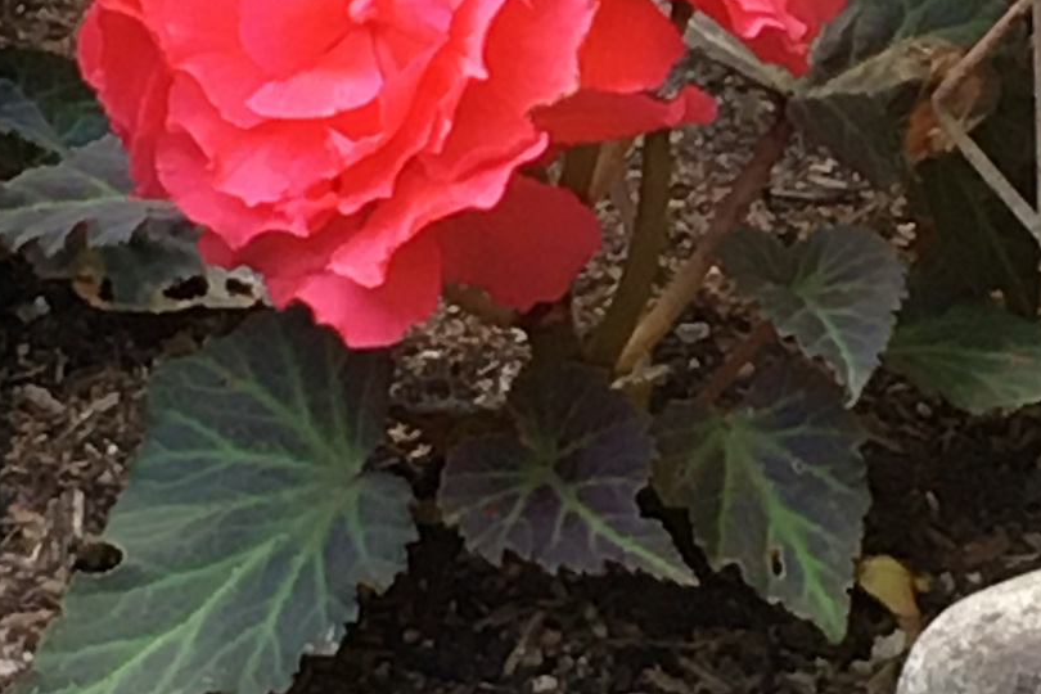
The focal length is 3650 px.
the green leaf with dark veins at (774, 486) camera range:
106 centimeters.
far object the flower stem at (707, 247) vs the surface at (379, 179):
The flower stem at (707, 247).
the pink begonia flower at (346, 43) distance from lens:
96 centimeters.
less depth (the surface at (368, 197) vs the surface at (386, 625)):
The surface at (368, 197).
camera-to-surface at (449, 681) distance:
107 centimeters.
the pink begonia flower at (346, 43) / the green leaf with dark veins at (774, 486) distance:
20 centimeters.
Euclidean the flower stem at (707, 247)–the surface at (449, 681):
15 centimeters.
